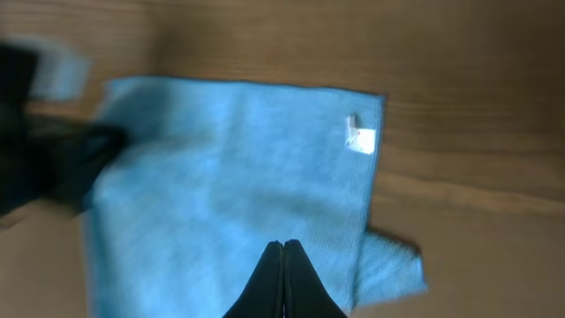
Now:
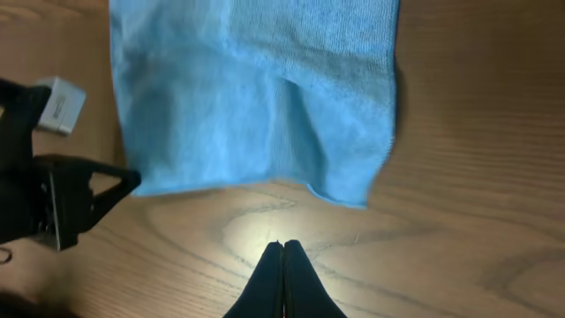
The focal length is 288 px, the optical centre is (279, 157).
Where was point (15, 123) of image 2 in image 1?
moved
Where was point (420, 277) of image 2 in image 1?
out of view
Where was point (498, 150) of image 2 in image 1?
out of view
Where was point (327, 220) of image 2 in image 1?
out of view
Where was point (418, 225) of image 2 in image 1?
out of view
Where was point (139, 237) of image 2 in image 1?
out of view
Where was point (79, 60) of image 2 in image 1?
[47, 215]
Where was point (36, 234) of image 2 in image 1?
moved
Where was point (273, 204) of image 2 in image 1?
out of view
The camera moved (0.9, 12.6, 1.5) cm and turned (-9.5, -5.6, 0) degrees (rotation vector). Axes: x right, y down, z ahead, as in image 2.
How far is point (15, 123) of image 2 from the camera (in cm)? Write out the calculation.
Same point in image 1: it moved, so can't triangulate
Depth ≈ 21.2 cm
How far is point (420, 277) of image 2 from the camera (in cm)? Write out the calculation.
Same point in image 1: out of view, so can't triangulate
Depth ≈ 22.4 cm
